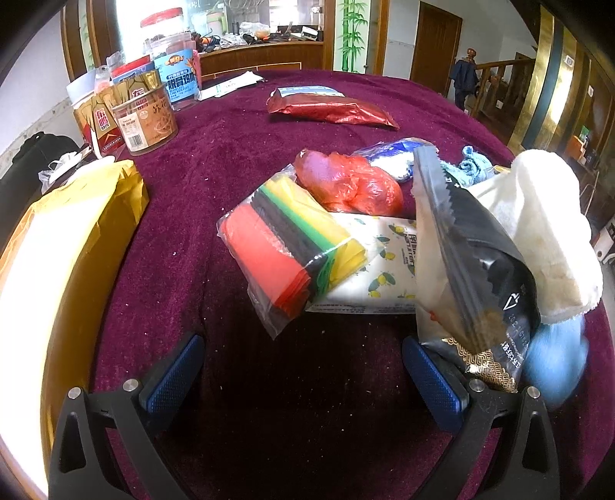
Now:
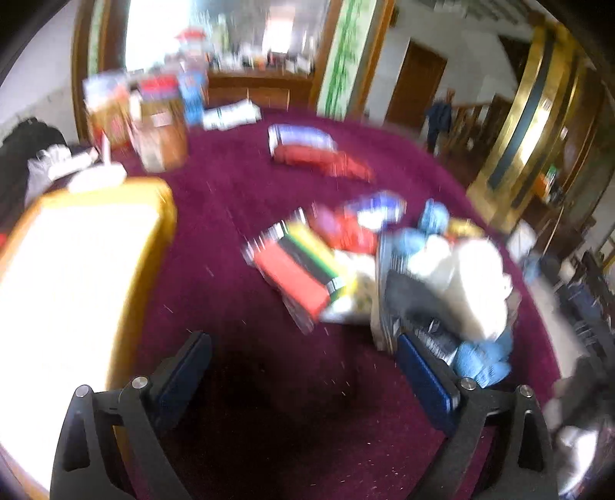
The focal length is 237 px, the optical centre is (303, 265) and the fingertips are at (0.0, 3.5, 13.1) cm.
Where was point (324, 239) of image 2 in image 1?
[317, 192]
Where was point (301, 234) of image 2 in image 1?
[279, 187]
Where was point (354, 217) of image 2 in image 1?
[362, 157]
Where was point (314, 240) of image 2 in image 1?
[299, 196]
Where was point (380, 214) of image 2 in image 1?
[404, 155]
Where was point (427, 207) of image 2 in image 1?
[465, 153]
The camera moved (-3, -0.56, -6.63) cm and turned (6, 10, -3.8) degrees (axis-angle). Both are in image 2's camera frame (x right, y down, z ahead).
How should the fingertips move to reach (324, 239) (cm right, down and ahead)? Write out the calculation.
Same point in image 1: (317, 192)
Lens distortion: small
With the camera's turn undone = (317, 192) rotated by (-6, -10, 3.8) degrees = (280, 218)
Disparity in x = 280 - 324 = -44 px
Pixels from centre = 280 - 303 = -23 px
Depth = (focal length * move right - pixels from centre * move ahead) / disparity = (237 * (-3) - (-23) * (-6.63)) / (-44) = (-711 - 152.49) / (-44) = -863.49 / (-44) = 19.6 cm
Right of the camera = (x - centre x) * depth / focal length = (324 - 303) * 19.6 / 237 = 1.7 cm
Down from the camera = (y - centre y) * depth / focal length = (239 - 265) * 19.6 / 237 = -2.2 cm
Offset = (right, down, depth) - fingertips = (1.7, -2.2, 19.6) - (0.0, 3.5, 13.1) = (1.7, -5.7, 6.5) cm
Between the fingers? no
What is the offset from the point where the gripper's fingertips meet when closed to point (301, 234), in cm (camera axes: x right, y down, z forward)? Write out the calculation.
Same point in image 1: (279, 187)
Lens distortion: small
With the camera's turn undone = (279, 187) rotated by (-6, -10, 3.8) degrees = (242, 209)
Disparity in x = 242 - 301 = -59 px
Pixels from centre = 242 - 303 = -61 px
Depth = (focal length * move right - pixels from centre * move ahead) / disparity = (237 * (-3) - (-61) * (-6.63)) / (-59) = (-711 - 404.43) / (-59) = -1115.43 / (-59) = 18.9 cm
Right of the camera = (x - centre x) * depth / focal length = (301 - 303) * 18.9 / 237 = -0.2 cm
Down from the camera = (y - centre y) * depth / focal length = (234 - 265) * 18.9 / 237 = -2.5 cm
Offset = (right, down, depth) - fingertips = (-0.2, -2.5, 18.9) - (0.0, 3.5, 13.1) = (-0.2, -6.0, 5.8) cm
Between the fingers? no
